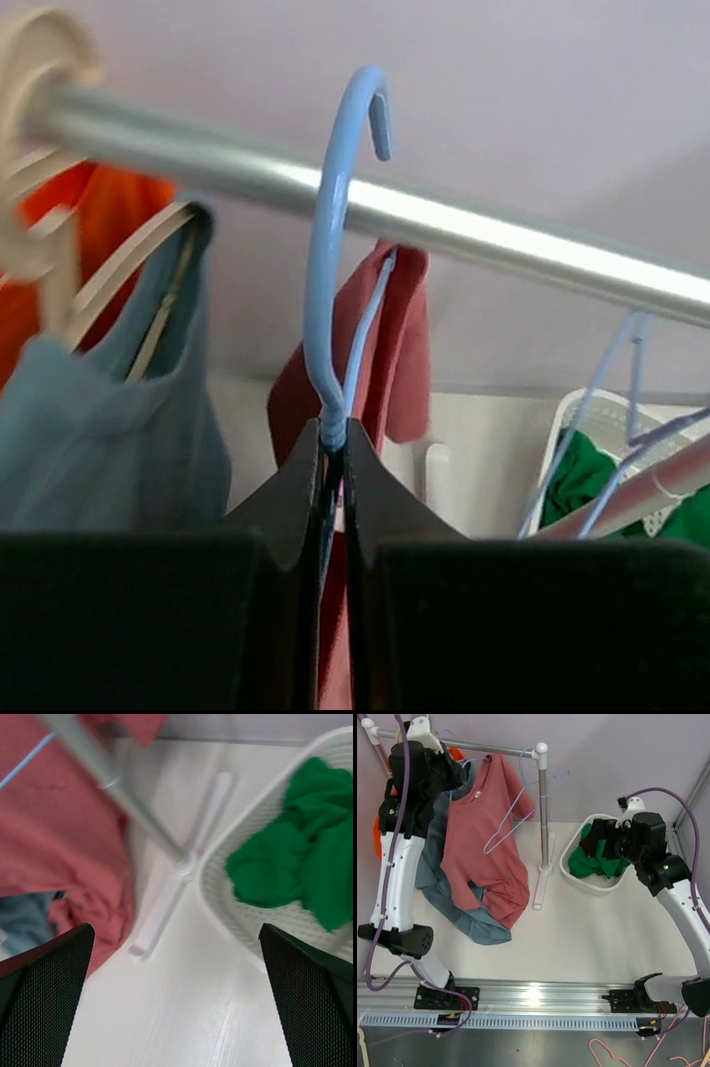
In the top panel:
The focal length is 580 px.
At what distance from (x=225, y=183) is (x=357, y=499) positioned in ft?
0.361

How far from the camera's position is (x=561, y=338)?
729mm

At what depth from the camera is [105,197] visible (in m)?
0.378

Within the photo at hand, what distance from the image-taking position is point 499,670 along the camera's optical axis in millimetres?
30

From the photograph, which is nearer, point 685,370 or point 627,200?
point 627,200

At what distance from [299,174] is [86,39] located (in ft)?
0.250

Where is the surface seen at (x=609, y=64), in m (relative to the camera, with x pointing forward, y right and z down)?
(0.427, 0.187, -0.213)

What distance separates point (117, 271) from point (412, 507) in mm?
223

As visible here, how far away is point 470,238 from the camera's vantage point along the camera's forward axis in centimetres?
17.3

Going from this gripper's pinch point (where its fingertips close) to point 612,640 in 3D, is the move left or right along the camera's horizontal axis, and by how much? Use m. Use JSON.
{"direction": "right", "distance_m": 0.019}

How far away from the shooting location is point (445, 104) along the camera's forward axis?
0.437 meters

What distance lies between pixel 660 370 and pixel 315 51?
681 mm

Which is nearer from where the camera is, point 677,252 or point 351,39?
point 351,39

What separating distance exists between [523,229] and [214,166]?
0.305 feet

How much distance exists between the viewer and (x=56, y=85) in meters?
0.155

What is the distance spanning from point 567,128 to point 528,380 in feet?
1.361

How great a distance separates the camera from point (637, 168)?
511 millimetres

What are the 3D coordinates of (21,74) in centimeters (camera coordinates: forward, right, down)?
(14.6, -8.6, -7.2)

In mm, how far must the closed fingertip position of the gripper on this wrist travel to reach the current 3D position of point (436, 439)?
602

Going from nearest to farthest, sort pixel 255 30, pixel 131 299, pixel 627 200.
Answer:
pixel 131 299, pixel 255 30, pixel 627 200

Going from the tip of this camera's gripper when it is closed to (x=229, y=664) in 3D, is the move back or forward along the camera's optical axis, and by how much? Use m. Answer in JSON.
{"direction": "back", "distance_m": 0.117}

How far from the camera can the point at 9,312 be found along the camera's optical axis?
1.006 ft

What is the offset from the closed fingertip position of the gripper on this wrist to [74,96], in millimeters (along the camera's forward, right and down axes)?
(6, -71, -89)

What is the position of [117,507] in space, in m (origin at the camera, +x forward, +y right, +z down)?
(0.314, -0.131, 0.084)

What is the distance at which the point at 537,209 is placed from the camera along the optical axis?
539 mm

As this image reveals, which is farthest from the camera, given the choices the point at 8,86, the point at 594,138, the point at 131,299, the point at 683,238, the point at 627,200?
the point at 683,238

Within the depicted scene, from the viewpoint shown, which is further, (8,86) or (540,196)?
(540,196)
